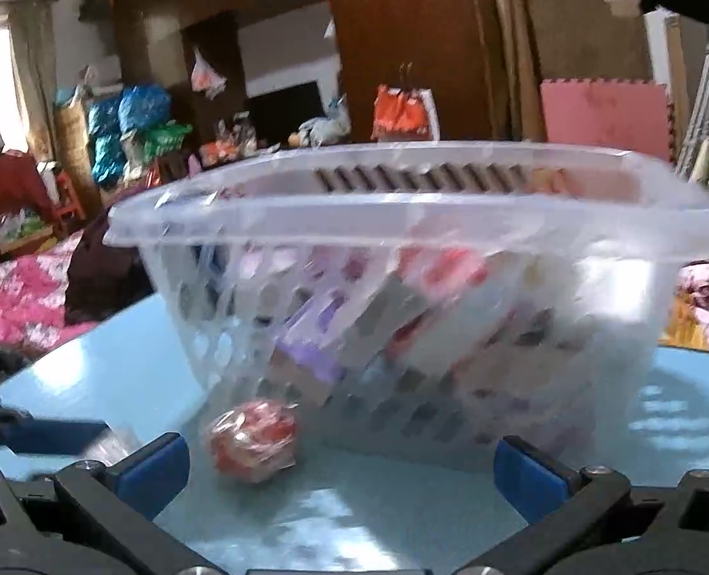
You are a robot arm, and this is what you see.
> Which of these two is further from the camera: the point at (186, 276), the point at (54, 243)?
point at (54, 243)
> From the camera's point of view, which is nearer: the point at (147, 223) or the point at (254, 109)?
point at (147, 223)
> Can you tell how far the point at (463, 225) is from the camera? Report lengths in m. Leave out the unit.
0.144
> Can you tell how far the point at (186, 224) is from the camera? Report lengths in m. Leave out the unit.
0.193
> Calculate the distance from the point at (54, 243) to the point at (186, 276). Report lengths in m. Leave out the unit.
2.936
